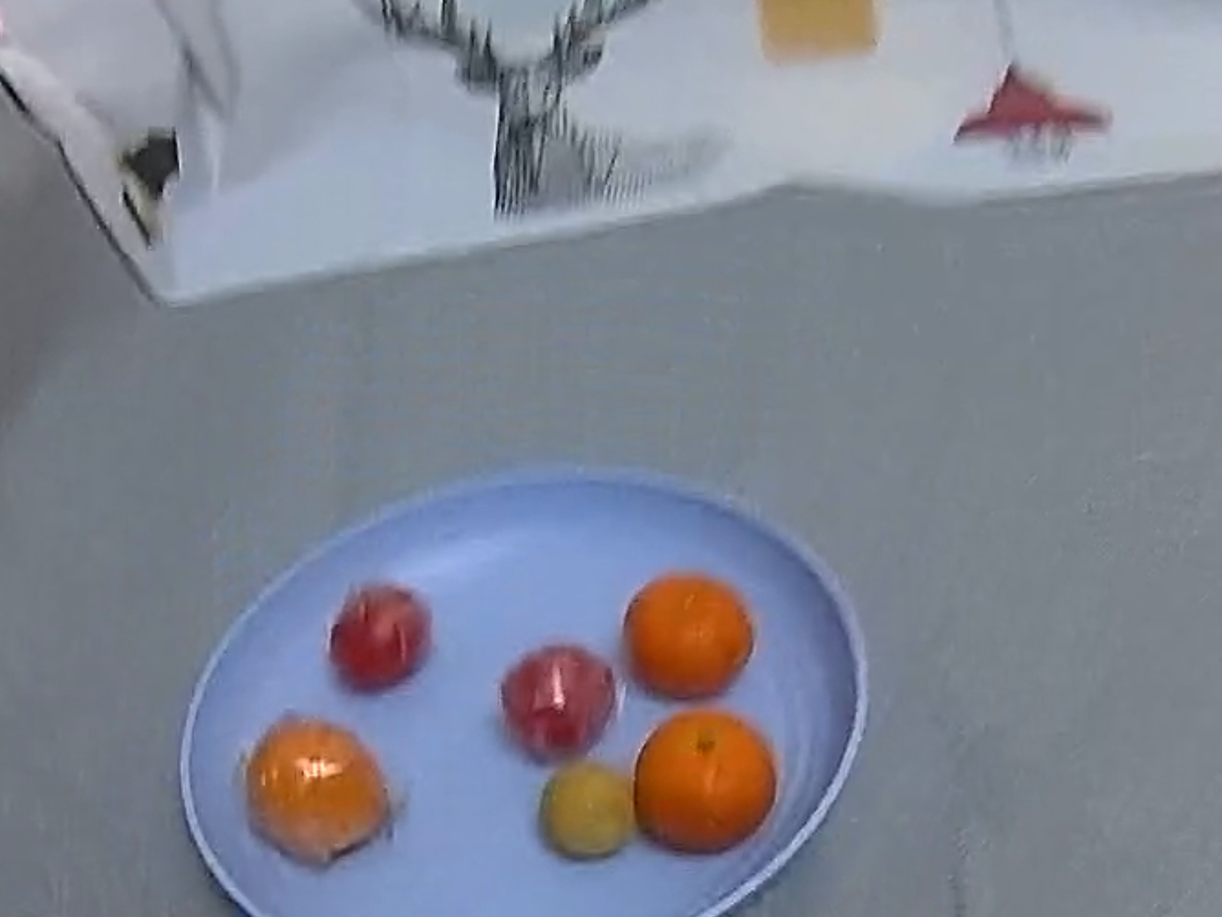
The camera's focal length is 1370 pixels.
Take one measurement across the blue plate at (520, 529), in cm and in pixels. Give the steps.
Actual size ≈ 19.8 cm
Edges: (182, 786), (863, 681)
Apparent size = √((863 − 182)² + (786 − 681)²) = 689 px
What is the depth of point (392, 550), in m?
0.458
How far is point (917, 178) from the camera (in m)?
0.612
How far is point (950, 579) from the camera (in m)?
0.424
